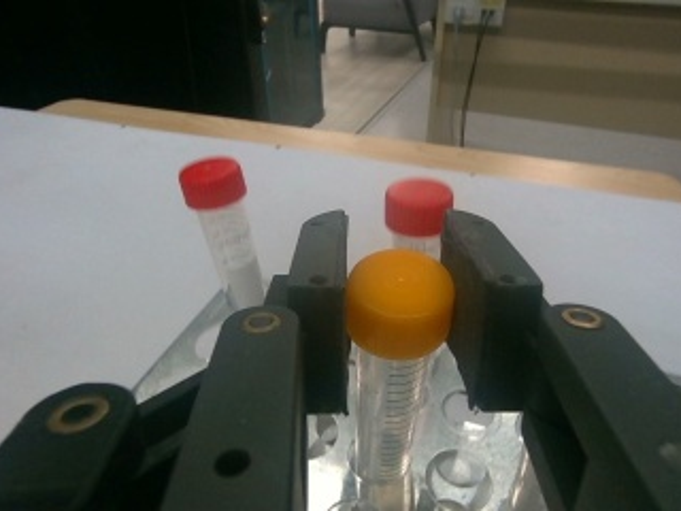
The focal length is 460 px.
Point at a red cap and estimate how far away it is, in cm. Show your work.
Location: (213, 184)
Edges: (184, 190), (242, 175)
Size in the image = sqrt((242 - 184)^2 + (190 - 175)^2) = 60 px
Real size: about 1.9 cm
Depth = focal length * real size / size in the image = 460 * 1.9 / 60 = 14.6 cm
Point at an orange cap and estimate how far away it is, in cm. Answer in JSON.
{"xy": [394, 337], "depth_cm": 8.5}
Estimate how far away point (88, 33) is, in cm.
137.1
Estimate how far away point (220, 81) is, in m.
1.489
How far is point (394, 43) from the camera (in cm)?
390.1
